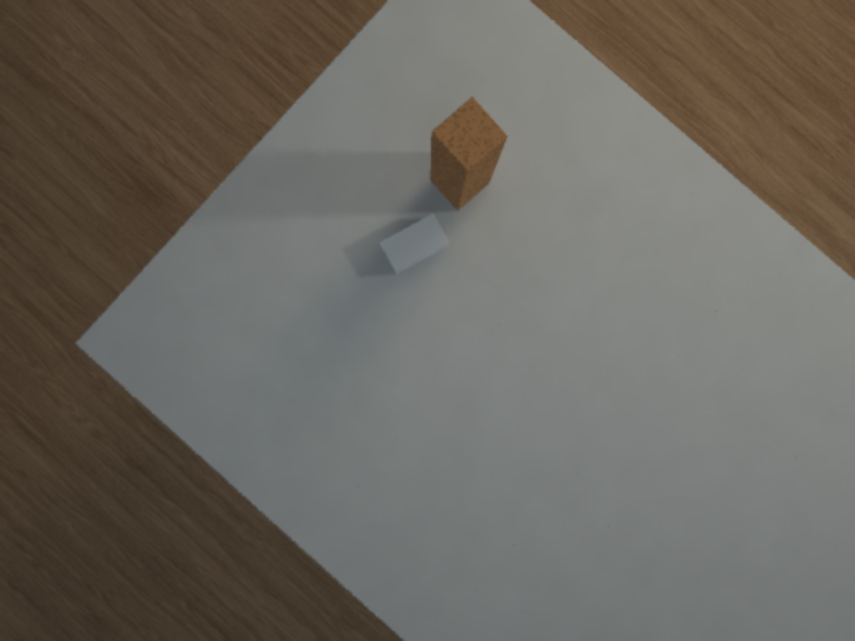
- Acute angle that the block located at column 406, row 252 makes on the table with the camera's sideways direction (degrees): 29°
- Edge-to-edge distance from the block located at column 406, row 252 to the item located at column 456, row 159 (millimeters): 33 mm
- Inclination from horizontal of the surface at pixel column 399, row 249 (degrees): 0°
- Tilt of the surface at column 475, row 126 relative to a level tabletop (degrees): 0°
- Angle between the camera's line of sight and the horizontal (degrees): 87°
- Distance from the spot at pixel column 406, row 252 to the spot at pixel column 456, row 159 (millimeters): 198 mm
